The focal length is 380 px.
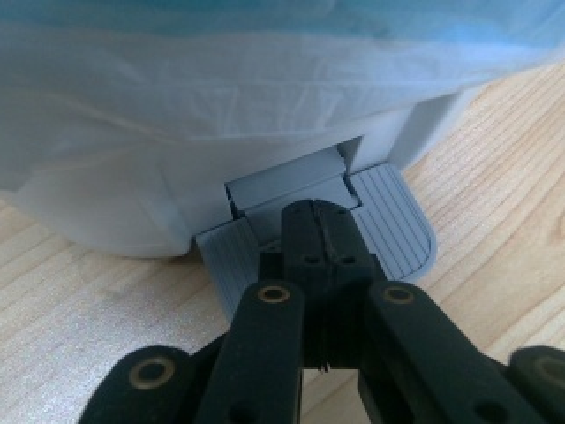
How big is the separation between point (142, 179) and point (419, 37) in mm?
53

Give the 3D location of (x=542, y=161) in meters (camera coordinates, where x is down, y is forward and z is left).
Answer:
(-0.019, 0.142, -0.096)

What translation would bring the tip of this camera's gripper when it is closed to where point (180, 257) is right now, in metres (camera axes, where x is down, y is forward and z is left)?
(0.007, 0.010, 0.040)

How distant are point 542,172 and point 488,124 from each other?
2.6 cm

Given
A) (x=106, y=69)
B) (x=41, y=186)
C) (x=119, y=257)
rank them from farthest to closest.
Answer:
(x=119, y=257) > (x=41, y=186) > (x=106, y=69)

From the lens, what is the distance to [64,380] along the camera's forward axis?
0.353 feet

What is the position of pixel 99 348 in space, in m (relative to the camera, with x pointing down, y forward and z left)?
(0.040, 0.111, 0.054)

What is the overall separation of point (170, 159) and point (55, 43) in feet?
0.133

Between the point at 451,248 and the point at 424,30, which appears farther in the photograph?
the point at 451,248

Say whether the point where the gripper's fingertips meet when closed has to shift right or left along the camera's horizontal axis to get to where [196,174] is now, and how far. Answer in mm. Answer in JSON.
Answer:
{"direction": "left", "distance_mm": 26}

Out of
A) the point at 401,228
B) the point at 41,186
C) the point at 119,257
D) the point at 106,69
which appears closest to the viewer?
the point at 106,69

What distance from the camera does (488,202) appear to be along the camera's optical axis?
134mm

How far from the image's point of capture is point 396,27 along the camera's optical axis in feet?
0.143

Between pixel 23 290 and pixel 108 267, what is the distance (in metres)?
0.027

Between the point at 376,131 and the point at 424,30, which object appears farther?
the point at 376,131

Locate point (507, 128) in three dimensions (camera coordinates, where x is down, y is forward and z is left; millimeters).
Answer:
(-32, 148, -86)

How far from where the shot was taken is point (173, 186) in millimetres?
84

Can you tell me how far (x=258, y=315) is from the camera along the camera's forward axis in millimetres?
63

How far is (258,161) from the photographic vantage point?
88 millimetres

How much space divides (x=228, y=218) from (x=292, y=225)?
0.060ft

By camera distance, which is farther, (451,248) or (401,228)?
(451,248)

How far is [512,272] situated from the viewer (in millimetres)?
125

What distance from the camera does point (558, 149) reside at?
0.474 ft

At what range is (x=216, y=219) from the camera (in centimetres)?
9.5

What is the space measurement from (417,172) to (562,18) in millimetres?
91

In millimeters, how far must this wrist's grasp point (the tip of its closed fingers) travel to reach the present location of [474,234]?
59

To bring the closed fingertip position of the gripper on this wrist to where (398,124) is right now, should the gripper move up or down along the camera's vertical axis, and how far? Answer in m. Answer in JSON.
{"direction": "up", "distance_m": 0.032}
